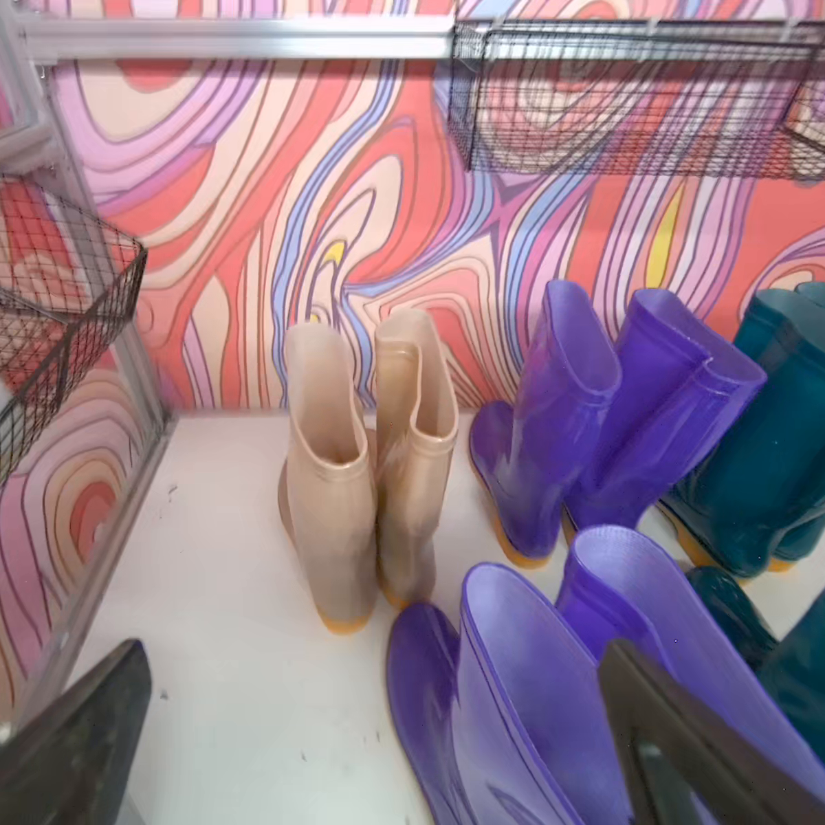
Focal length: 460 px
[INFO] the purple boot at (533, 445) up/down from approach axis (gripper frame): 0.14 metres down
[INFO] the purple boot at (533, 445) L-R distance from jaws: 0.15 metres to the right
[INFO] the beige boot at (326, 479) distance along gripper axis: 0.18 metres
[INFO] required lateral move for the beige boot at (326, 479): left
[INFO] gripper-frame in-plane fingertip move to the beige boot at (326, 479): 0.03 metres to the left, 0.09 metres down
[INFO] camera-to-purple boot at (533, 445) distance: 0.44 metres
